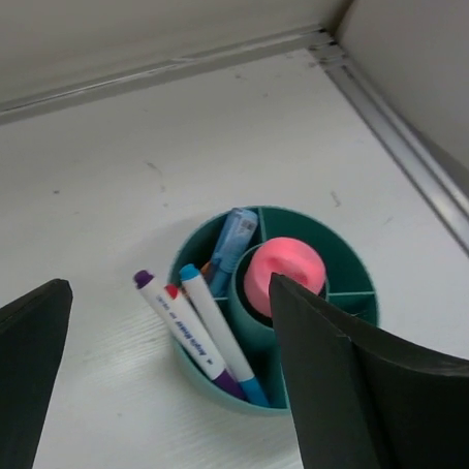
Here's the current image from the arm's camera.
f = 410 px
To line up with the light blue marker at (231,243), the gripper must shift right.
The pink marker at (268,263) lies roughly 9.6 cm from the fingertips.
